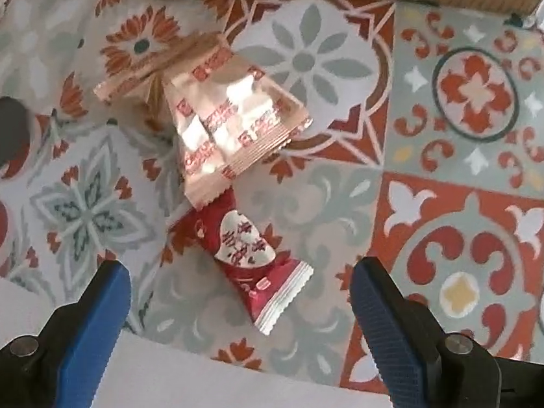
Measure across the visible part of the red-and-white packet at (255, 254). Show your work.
Physical size ≈ 5.6 cm
Opposite edges: (217, 197), (288, 304)
Size in the image = √((288 − 217)² + (304 − 197)²) = 128 px
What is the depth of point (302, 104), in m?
0.181
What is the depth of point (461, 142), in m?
0.173
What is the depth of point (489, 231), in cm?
15.9
